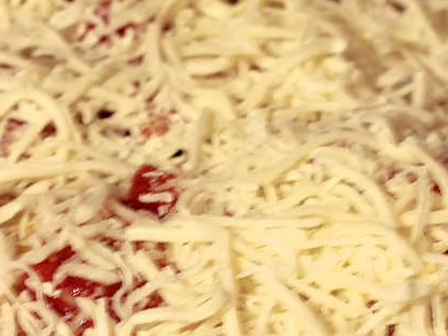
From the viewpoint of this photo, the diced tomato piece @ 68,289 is 41.5cm away.
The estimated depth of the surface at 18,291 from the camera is 41.8cm.
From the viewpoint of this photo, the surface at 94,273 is 41.3cm away.
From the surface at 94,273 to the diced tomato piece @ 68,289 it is 0.8cm.
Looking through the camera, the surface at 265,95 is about 45.9cm away.
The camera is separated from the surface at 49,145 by 44.4cm.
